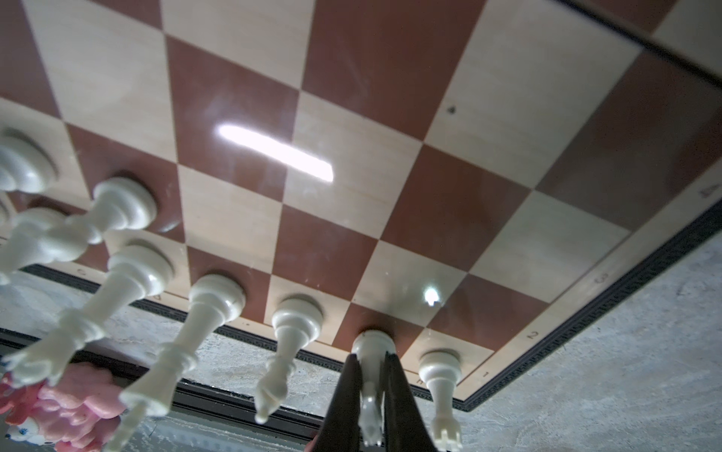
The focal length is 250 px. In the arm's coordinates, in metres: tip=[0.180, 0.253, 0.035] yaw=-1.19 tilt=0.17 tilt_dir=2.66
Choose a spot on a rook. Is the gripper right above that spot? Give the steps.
Rook: at (439, 376)
Going straight down, the gripper lands at: (368, 368)
Error right in the picture ≈ 0.028 m
Error up in the picture ≈ -0.011 m
Picture right, in the arm's axes = (cos(yaw), sin(yaw)) = (cos(-1.19), sin(-1.19)) = (0.372, -0.928)
Picture up, in the arm's axes = (-sin(yaw), cos(yaw)) = (0.928, 0.372)
Move = error right * picture right + error up * picture up = 0.028 * (0.372, -0.928) + (-0.011) * (0.928, 0.372) = (0.000, -0.030) m
Target = tip + move = (0.180, 0.253) + (0.000, -0.030) = (0.180, 0.223) m
Distance to move = sqrt(0.000^2 + (-0.030)^2) = 0.030 m
Lined up (within 0.02 m)? 0.030 >= 0.02, so no
